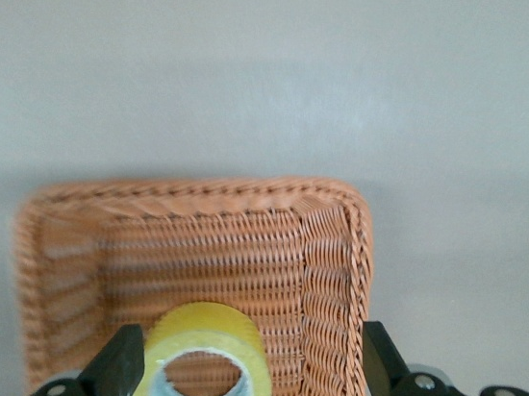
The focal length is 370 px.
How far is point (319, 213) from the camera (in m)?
0.292
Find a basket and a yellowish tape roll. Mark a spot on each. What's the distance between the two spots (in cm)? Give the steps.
Basket: pixel (112, 254), depth: about 30.2 cm
Yellowish tape roll: pixel (210, 327), depth: about 27.7 cm
Offset in the image plane: about 9.9 cm
Depth offset = 30.2 - 27.7 = 2.5 cm
Straight-line distance = sqrt(offset in the image plane^2 + depth offset^2) = sqrt(9.9^2 + 2.5^2) = 10.2 cm
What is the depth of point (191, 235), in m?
0.307
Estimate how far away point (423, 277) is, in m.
0.340
